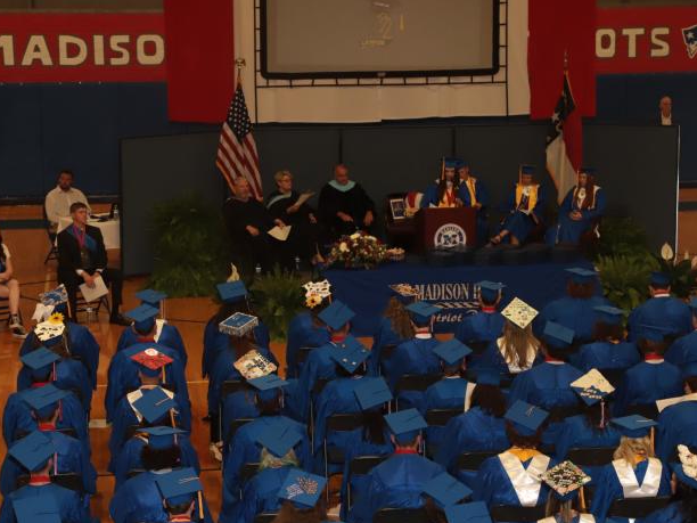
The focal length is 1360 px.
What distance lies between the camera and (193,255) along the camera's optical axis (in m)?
17.1

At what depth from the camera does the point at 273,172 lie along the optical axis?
18185 millimetres

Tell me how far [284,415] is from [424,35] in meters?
9.54

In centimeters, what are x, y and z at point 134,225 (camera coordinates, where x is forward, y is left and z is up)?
(1780, 279, 48)

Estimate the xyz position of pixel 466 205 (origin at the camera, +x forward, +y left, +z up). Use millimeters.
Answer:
(16083, -1399, 662)

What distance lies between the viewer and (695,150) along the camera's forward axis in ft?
83.0

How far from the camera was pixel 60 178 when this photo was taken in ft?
57.6

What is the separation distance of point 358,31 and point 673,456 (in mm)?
10119

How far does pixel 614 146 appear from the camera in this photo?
1809cm

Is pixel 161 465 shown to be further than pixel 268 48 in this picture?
No

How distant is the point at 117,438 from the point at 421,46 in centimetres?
917

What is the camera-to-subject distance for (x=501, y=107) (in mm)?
17908

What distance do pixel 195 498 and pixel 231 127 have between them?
32.8 feet

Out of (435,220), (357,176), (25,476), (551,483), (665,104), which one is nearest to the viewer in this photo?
(551,483)

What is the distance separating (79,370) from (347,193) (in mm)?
7003

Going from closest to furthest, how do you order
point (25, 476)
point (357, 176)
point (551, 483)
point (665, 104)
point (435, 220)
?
1. point (551, 483)
2. point (25, 476)
3. point (435, 220)
4. point (357, 176)
5. point (665, 104)

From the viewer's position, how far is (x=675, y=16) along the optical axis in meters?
24.9

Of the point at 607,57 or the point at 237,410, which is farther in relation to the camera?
the point at 607,57

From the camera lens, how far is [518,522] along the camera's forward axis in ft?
25.0

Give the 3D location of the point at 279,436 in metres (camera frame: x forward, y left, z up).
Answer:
(8.19, 0.41, -1.06)

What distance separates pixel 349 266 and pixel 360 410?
5681mm

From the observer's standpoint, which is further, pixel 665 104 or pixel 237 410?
pixel 665 104

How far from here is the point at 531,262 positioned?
1519 centimetres
